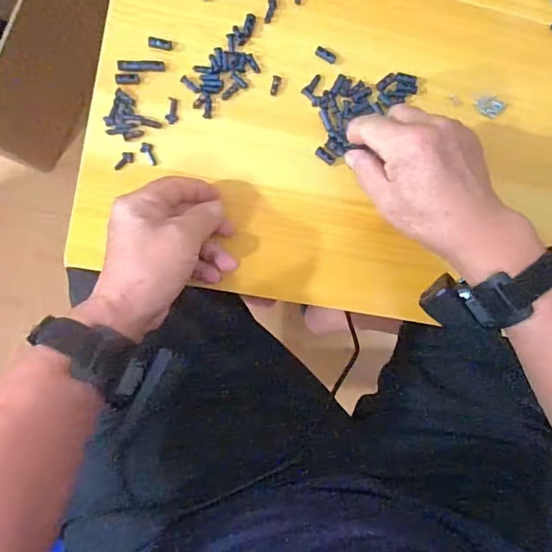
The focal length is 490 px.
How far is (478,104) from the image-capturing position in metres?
0.429

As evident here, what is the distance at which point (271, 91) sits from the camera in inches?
16.63

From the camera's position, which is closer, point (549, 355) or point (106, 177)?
point (549, 355)

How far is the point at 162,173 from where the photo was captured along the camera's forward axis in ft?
1.373

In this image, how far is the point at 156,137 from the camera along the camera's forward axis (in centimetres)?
41.8

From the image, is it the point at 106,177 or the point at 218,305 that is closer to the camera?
the point at 106,177

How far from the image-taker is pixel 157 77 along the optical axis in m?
0.416

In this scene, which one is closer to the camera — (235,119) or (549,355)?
(549,355)

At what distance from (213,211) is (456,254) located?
18.7 centimetres

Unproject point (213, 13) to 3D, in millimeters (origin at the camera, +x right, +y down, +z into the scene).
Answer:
(-50, -221, 420)

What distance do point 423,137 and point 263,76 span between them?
0.172 meters

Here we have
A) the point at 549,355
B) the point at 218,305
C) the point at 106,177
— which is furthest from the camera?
the point at 218,305

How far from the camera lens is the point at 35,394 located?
29.0cm

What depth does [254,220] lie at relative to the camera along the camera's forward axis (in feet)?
1.363

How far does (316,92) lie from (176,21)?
129 mm

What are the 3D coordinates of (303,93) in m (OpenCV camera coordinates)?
(0.026, -0.158, 0.423)

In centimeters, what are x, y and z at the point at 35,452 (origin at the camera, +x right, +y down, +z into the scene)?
(-13.0, 9.7, 27.9)

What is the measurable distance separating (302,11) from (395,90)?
4.12 inches

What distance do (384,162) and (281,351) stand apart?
0.214 metres

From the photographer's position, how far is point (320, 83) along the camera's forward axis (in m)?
0.422

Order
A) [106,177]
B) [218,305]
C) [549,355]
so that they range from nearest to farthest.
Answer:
[549,355] → [106,177] → [218,305]

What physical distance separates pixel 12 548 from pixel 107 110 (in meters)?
0.316

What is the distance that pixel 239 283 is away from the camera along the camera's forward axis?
0.417 metres
